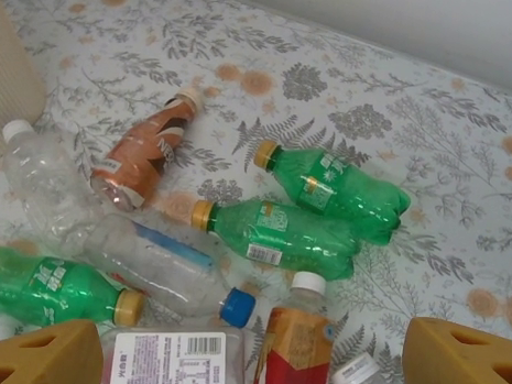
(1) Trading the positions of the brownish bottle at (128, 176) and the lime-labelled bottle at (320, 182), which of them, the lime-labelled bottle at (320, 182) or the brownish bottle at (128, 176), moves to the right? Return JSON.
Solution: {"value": "the brownish bottle"}
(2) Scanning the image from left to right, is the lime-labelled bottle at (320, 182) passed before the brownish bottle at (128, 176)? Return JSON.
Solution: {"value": "no"}
